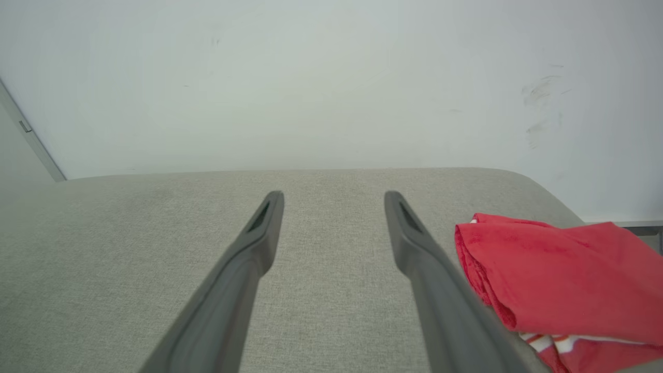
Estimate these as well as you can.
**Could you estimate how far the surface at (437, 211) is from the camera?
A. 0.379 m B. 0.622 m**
A

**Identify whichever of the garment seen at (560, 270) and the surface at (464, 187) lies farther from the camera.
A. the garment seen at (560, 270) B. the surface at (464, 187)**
B

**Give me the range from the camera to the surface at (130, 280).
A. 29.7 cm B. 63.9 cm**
A

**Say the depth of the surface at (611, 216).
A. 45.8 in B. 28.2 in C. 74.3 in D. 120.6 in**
B

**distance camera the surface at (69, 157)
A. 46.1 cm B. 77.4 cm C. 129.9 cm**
B

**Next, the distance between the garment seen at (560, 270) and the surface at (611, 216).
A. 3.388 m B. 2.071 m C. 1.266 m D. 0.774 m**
D

